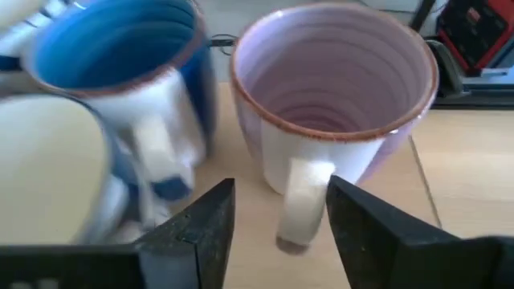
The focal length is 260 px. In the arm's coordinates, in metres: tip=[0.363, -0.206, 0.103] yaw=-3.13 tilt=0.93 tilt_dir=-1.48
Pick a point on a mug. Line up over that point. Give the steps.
Mug: pixel (120, 54)
Where the gripper would land: (282, 189)
Offset right in the picture ≈ -0.100 m
Offset up in the picture ≈ 0.097 m
Picture right, in the arm's axes = (cos(yaw), sin(yaw)) = (cos(-3.13), sin(-3.13)) = (-1.000, -0.012)
Picture up, in the arm's axes = (-sin(yaw), cos(yaw)) = (0.012, -1.000)
Move = offset right · picture right + offset up · picture up = -0.100 · (-1.000, -0.012) + 0.097 · (0.012, -1.000) = (0.101, -0.096) m
Goal = tip + move = (0.363, -0.206) + (0.101, -0.096) = (0.464, -0.302) m
Length of the move = √(0.101² + (-0.096)²) = 0.139 m
Lined up before moving (within 0.02 m)? 0.139 ≥ 0.02, so no
